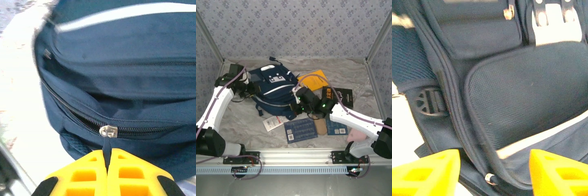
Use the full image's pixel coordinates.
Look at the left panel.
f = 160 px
Need depth of the spot at pixel (30, 87) from the camera. Tell me briefly.
=> Depth: 38.1 centimetres.
Estimate how far the spot at pixel (114, 180) lies from the spot at pixel (194, 178) in the physical scene. Tell me briefly.
=> approx 22.3 centimetres
Is the spot at pixel (178, 107) more distant from the camera than 10 centimetres? Answer yes or no.
=> Yes
Work out how far the spot at pixel (62, 157) is from the camera's viewpoint. Answer in a sentence.
=> It's 30.1 centimetres away.
depth of the spot at pixel (32, 25) relative to the spot at pixel (114, 180), how much more
Tell me briefly.
=> Looks like 38.5 centimetres.
Depth difference? the spot at pixel (27, 80) vs. the spot at pixel (194, 178). Tell me briefly.
=> Looks like 17.2 centimetres.
Measure the spot at pixel (30, 87) to the spot at pixel (178, 107), straight line. Tell me briefly.
=> 33.1 centimetres or so.
How far off is the spot at pixel (62, 157) from the spot at pixel (27, 80)? Answer in a sentence.
=> It's about 20.7 centimetres.
